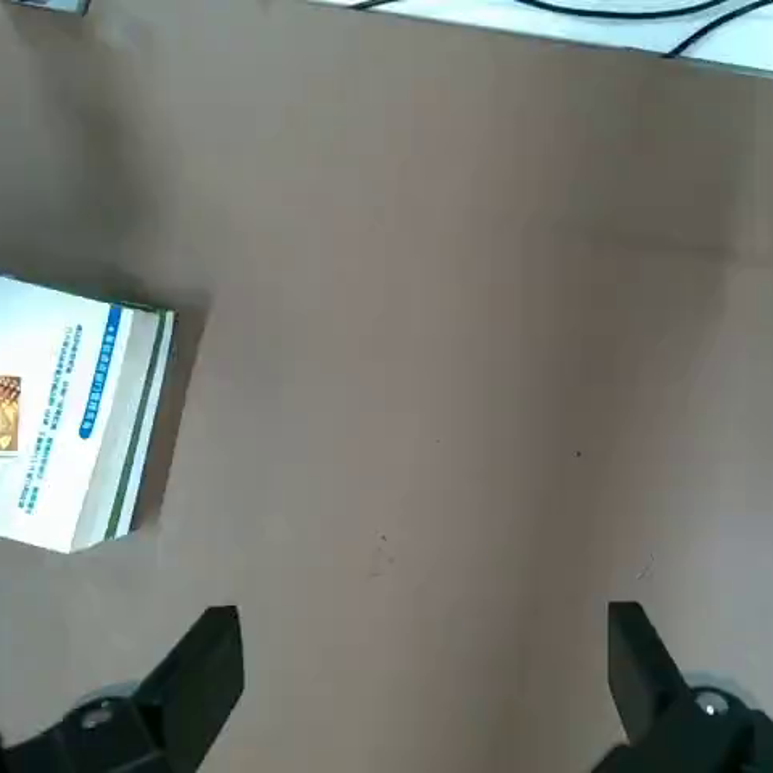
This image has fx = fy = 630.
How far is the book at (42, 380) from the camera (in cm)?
41.8
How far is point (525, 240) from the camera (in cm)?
45.8
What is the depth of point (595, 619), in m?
0.45
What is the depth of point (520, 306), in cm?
45.7
